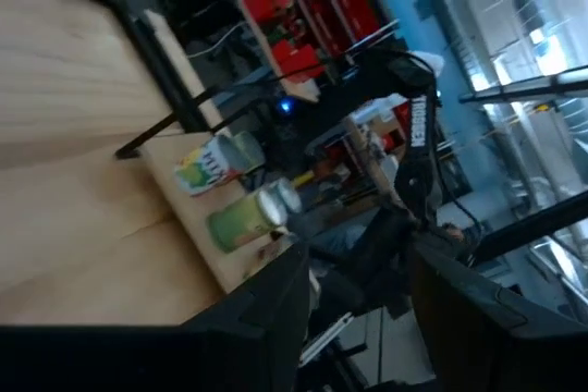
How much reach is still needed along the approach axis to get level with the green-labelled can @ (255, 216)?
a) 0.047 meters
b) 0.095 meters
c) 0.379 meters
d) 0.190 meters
c

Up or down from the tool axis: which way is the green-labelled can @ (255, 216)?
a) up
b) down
b

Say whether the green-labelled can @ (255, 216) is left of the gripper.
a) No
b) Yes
b

